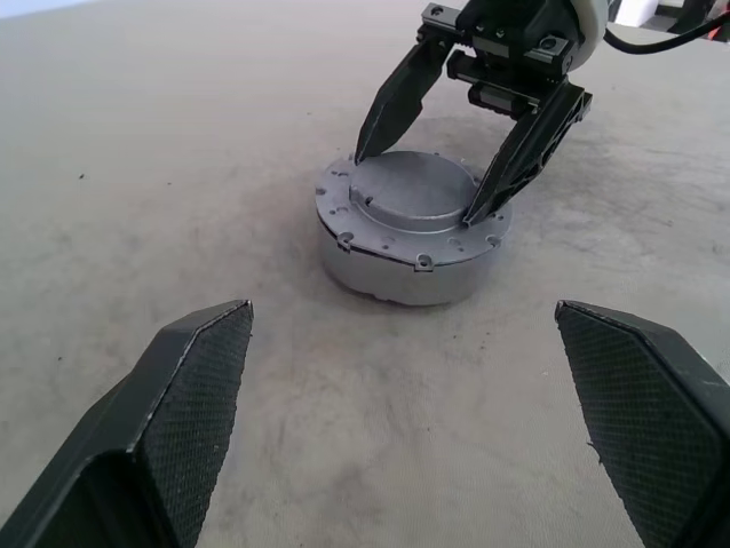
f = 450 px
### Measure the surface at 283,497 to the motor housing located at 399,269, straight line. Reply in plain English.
From the surface at 283,497 to the motor housing located at 399,269 it is 9.9 cm.

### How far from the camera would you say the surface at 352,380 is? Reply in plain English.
The picture puts the surface at 352,380 at a depth of 19.0 cm.

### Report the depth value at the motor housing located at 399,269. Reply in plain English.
The picture puts the motor housing located at 399,269 at a depth of 19.5 cm.

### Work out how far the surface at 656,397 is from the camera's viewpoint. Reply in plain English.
Looking through the camera, the surface at 656,397 is about 6.8 cm away.

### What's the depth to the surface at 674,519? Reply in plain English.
The camera sees the surface at 674,519 at a depth of 6.4 cm.

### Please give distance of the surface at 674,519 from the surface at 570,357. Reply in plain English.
The distance of the surface at 674,519 from the surface at 570,357 is about 3.9 cm.

